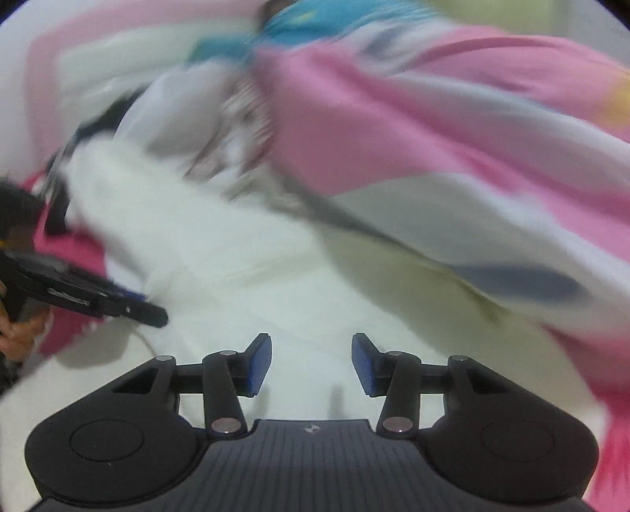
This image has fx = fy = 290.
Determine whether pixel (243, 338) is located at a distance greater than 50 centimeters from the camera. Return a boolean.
false

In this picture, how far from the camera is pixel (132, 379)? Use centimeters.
~7.2 centimeters

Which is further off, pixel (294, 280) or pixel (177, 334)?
pixel (294, 280)

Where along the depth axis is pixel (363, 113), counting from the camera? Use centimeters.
~20.4 centimeters

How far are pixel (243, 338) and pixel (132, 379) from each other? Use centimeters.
~16.5 centimeters

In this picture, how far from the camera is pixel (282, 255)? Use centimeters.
~30.5 centimeters

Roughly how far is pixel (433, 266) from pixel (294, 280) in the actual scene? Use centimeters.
~13.3 centimeters

